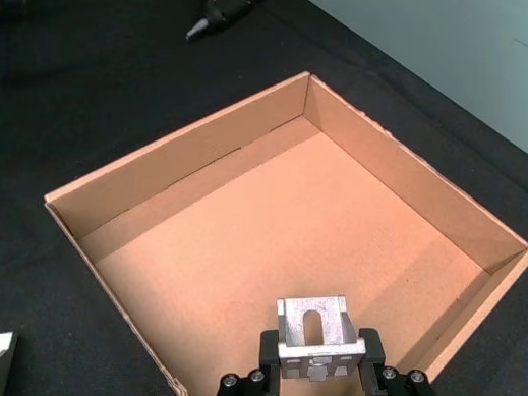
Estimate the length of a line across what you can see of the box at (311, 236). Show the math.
True size ≈ 20.4 cm
Edges: (148, 350), (422, 160)
Apparent size = √((422 - 148)² + (350 - 160)²) = 333 px
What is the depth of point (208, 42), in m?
0.378
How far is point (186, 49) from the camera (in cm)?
36.8
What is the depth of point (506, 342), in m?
0.244
